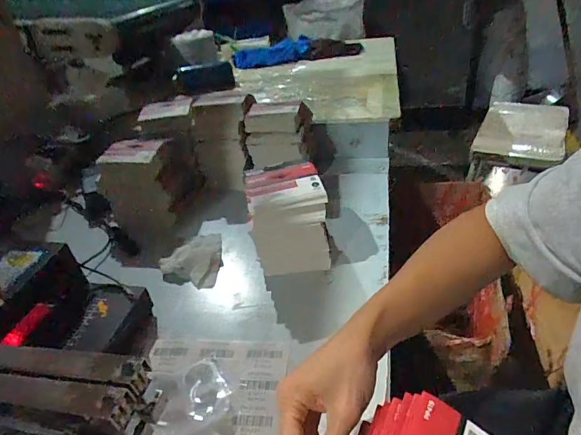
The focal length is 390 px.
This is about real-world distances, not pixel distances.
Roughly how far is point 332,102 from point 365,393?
801mm

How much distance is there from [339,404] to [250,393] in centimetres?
17.8

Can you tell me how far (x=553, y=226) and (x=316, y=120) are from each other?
0.58 m

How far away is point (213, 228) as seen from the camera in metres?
0.70

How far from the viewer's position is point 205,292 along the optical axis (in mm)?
569

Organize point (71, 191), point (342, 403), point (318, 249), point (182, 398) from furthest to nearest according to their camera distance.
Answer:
point (71, 191) → point (318, 249) → point (182, 398) → point (342, 403)

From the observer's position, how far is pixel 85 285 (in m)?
0.51

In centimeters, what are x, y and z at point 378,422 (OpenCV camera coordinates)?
(6.4, 15.0, 28.8)

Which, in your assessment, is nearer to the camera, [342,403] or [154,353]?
[342,403]

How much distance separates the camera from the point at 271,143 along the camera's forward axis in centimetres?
76.3

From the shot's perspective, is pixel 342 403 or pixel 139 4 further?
pixel 139 4

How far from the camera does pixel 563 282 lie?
326 mm

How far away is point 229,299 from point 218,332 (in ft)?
0.21

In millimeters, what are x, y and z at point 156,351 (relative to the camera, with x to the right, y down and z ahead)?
(-170, 169, 497)

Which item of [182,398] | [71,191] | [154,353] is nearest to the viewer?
[182,398]

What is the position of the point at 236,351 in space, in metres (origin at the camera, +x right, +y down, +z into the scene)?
(-0.066, 0.164, 0.484)

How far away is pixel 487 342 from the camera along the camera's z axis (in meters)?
0.55

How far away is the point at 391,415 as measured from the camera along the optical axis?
28.2 cm

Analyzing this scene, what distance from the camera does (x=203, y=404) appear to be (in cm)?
42.3

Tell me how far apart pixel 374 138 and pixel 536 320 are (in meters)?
0.46

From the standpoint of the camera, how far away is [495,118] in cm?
139.5

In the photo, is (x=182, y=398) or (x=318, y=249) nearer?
(x=182, y=398)

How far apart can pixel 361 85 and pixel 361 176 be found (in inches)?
14.99
